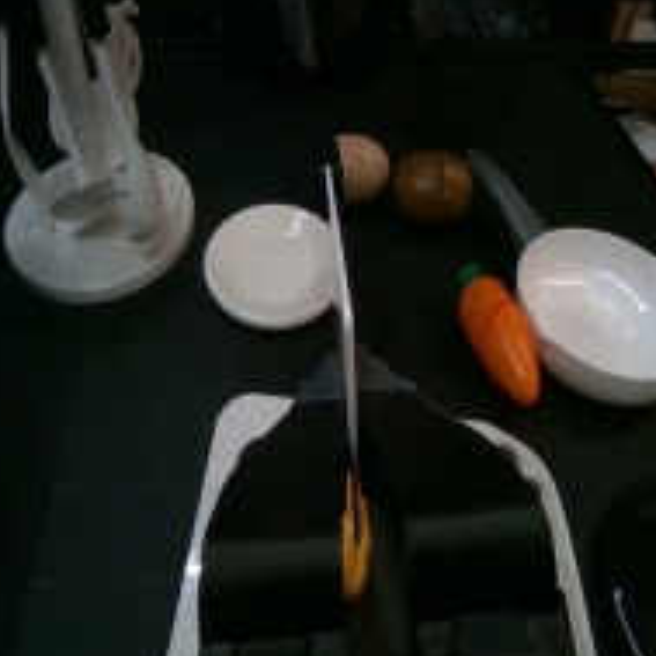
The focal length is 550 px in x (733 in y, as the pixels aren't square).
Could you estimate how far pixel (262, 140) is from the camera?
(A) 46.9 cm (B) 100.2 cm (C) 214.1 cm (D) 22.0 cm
A
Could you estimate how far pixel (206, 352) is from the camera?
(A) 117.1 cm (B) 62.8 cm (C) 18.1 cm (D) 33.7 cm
D
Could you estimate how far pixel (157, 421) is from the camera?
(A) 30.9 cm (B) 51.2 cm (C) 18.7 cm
A
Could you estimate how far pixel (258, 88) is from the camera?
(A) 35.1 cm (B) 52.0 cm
B
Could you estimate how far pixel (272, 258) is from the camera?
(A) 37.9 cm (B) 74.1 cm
A
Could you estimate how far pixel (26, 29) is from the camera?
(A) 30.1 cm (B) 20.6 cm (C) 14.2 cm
A
